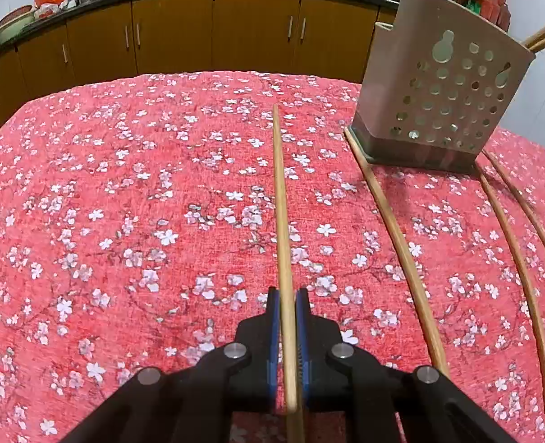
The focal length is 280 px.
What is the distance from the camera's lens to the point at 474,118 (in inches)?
6.96

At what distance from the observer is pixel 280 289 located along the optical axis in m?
0.124

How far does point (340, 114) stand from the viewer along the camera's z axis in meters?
0.258

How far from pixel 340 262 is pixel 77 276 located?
148 millimetres

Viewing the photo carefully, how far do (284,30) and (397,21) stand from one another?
46.43 inches

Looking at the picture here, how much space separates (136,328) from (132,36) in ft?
4.527

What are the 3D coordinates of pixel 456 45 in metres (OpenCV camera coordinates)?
(0.121, -0.120, 0.127)

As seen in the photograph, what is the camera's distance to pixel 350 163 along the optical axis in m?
0.206

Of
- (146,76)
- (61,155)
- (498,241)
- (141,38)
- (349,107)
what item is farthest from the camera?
(141,38)

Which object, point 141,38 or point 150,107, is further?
point 141,38

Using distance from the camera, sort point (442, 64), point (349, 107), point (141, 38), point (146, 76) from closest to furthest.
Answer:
point (442, 64)
point (349, 107)
point (146, 76)
point (141, 38)

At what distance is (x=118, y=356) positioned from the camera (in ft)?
0.334

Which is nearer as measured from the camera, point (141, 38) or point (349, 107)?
point (349, 107)

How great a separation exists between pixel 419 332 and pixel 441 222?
0.295 feet

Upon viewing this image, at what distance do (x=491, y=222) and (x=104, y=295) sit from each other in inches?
11.03

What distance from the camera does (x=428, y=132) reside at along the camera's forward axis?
0.189 m

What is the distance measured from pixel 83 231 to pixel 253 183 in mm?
116

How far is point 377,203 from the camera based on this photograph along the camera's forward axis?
179 millimetres

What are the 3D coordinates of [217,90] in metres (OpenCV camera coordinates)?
(-0.060, -0.141, 0.273)

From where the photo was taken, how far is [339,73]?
1.231 metres

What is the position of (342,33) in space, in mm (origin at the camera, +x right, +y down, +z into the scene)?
(319, -896, 1061)

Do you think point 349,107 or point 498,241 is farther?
point 349,107

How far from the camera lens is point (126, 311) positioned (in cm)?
11.7
